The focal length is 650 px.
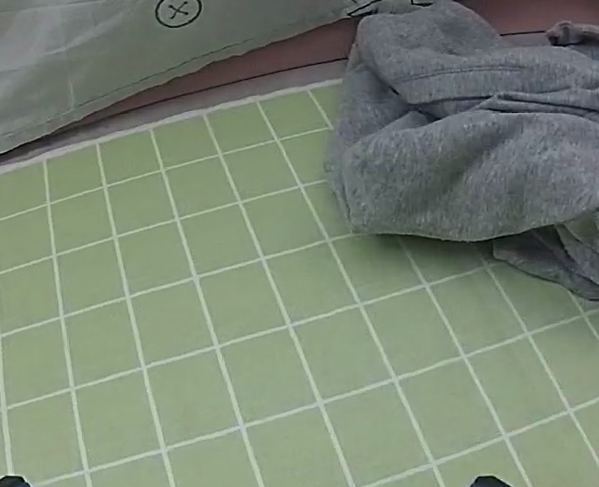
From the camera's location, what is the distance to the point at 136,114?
1.491 feet

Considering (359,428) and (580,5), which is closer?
(359,428)

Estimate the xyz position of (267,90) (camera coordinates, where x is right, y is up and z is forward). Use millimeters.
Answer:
(-22, 111, 466)

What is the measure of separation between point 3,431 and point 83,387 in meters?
0.048

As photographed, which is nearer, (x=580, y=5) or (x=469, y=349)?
(x=469, y=349)

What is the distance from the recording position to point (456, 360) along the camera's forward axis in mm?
318

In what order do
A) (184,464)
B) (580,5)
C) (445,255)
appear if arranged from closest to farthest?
(184,464) → (445,255) → (580,5)

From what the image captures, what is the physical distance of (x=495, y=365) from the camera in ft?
1.033

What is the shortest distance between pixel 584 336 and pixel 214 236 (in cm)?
21.4

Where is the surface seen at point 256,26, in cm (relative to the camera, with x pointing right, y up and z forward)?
(-2.7, 15.0, 43.4)

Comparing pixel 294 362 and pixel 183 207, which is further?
pixel 183 207

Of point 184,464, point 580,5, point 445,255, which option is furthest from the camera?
point 580,5

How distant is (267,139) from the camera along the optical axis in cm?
43.0

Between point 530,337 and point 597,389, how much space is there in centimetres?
4.5

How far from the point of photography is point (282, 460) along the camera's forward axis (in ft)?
0.938

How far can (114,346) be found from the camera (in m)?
0.329

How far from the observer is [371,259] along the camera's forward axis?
0.362 metres

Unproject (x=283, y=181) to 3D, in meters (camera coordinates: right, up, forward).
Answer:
(-0.009, 0.038, 0.403)

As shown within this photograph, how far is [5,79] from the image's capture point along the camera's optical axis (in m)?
0.397

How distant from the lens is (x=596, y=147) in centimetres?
29.5

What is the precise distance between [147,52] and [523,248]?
26.5cm

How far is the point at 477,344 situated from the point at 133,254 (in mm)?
197

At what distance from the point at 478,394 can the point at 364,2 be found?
0.968 feet
